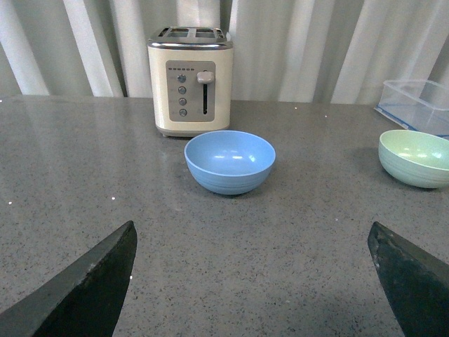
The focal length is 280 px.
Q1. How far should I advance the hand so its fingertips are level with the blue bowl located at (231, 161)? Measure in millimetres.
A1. It's 346mm.

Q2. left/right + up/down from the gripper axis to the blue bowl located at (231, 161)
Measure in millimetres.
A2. Shift 3mm right and 154mm down.

